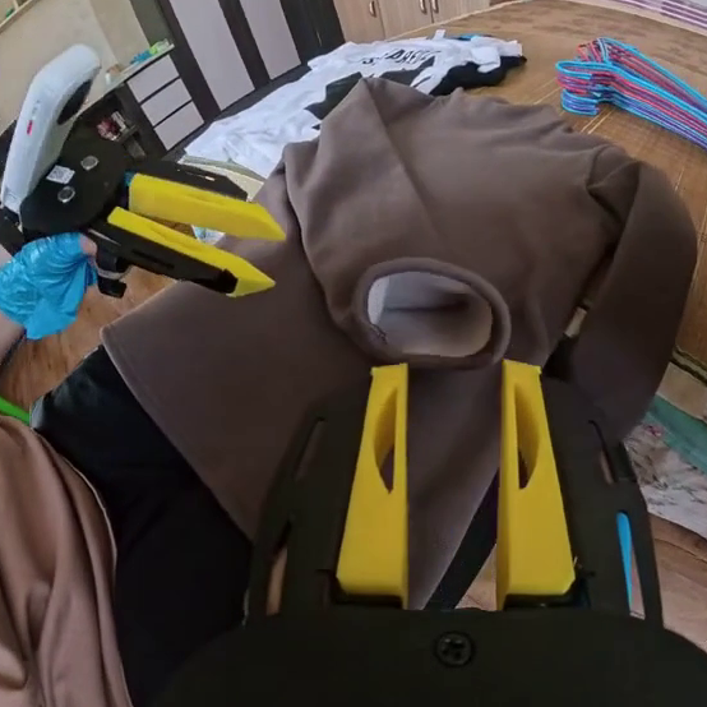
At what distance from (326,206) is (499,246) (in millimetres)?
223

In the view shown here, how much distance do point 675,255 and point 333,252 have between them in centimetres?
33.0

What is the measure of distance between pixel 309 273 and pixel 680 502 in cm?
56.2

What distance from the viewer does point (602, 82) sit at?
0.424m

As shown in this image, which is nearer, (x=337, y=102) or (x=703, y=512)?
(x=703, y=512)

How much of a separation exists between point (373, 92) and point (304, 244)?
340 millimetres

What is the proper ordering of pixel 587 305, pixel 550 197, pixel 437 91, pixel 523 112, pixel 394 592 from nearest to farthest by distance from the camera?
pixel 394 592
pixel 587 305
pixel 550 197
pixel 523 112
pixel 437 91

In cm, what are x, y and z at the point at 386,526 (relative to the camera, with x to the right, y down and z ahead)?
(0.5, 3.5, 6.8)

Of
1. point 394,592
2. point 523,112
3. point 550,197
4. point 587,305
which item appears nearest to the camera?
point 394,592

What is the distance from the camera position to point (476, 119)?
464 mm

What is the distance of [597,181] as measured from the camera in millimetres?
310

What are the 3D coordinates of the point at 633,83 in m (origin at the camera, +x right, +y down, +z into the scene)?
(0.421, -0.472, 0.368)

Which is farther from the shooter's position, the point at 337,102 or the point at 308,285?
the point at 337,102

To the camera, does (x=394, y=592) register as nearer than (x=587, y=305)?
Yes

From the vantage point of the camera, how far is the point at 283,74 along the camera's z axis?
9.248 ft

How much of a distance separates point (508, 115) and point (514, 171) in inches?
7.03

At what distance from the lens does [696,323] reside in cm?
23.8

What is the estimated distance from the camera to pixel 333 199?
0.432 m

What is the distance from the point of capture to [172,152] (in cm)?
261.1

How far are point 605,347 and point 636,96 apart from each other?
0.539 m

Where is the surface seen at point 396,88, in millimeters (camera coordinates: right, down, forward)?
(44, -450, 518)

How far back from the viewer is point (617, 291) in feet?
0.747

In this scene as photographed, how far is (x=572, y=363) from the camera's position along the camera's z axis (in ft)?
0.824
